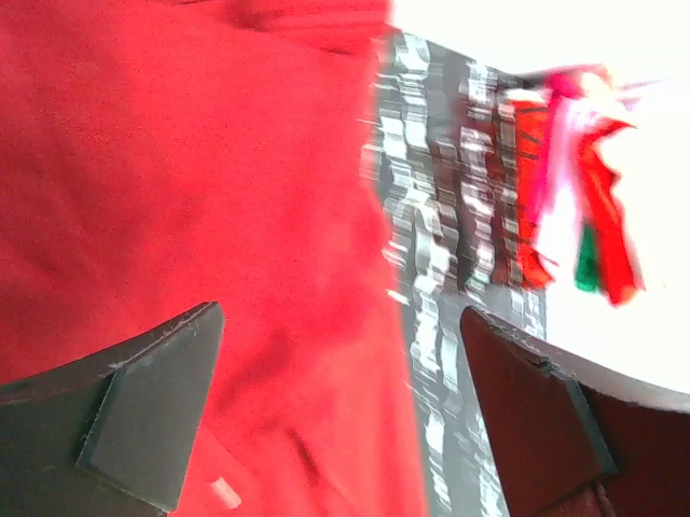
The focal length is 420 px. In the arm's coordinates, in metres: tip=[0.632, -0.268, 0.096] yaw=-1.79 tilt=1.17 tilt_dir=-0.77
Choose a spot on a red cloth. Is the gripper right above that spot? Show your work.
Red cloth: at (183, 139)
Going straight down, the gripper lands at: (224, 306)
Error right in the picture ≈ -0.022 m
Error up in the picture ≈ 0.072 m
Picture right, in the arm's axes = (cos(yaw), sin(yaw)) = (cos(-1.79), sin(-1.79)) = (-0.217, -0.976)
Picture up, in the arm's axes = (-sin(yaw), cos(yaw)) = (0.976, -0.217)
Move = error right × picture right + error up × picture up = -0.022 × (-0.217, -0.976) + 0.072 × (0.976, -0.217) = (0.075, 0.006) m
Target = tip + move = (0.632, -0.268) + (0.075, 0.006) = (0.707, -0.262) m
Distance to move = √(0.075² + 0.006²) = 0.075 m
Lined up (within 0.02 m)? 0.075 ≥ 0.02, so no
